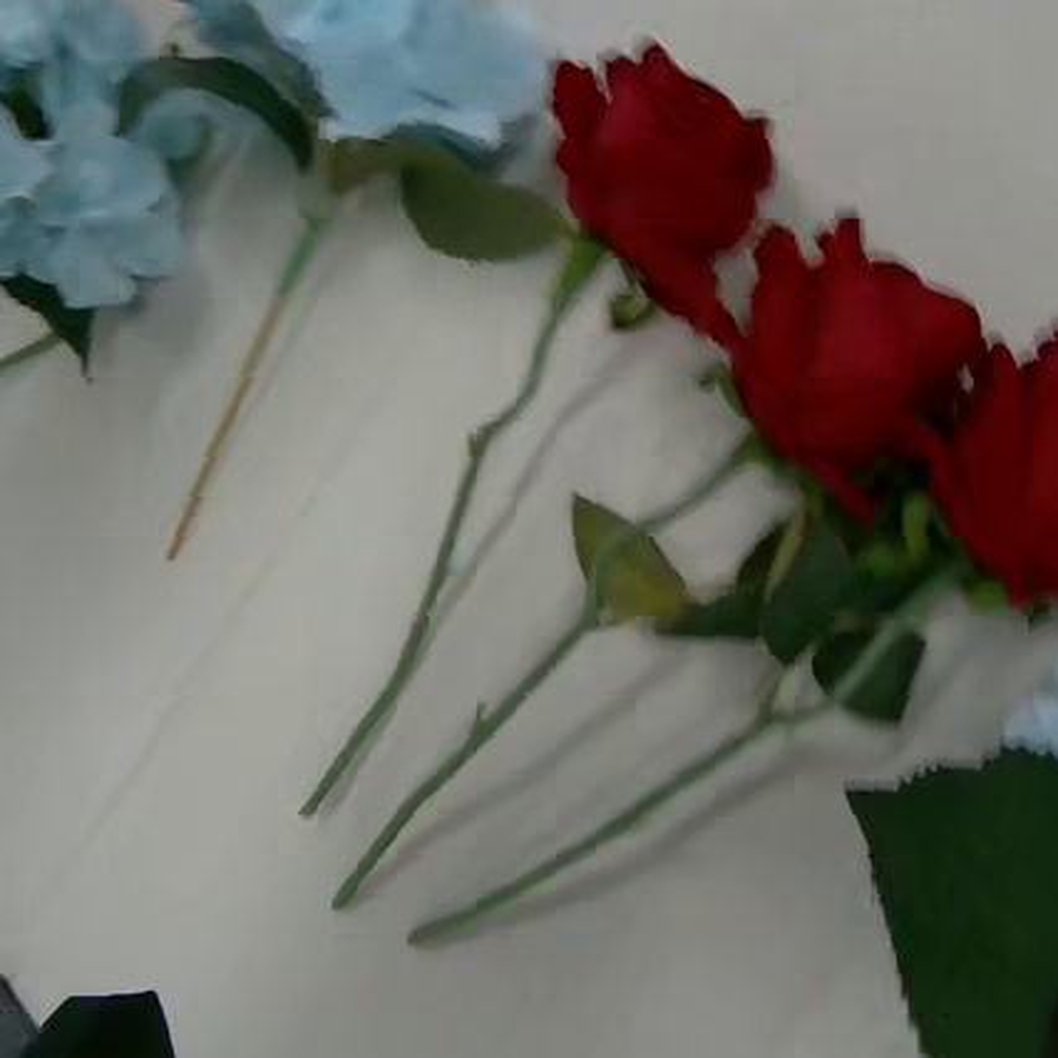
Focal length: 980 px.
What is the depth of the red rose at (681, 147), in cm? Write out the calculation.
Real size: about 5.6 cm
Opposite edges: (612, 246), (719, 94)
Size in the image = sqrt((719 - 612)^2 + (246 - 94)^2) = 186 px
Depth = focal length * real size / size in the image = 980 * 5.6 / 186 = 29.5 cm
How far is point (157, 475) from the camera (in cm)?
45.4
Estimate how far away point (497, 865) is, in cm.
36.0
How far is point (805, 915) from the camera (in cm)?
31.6
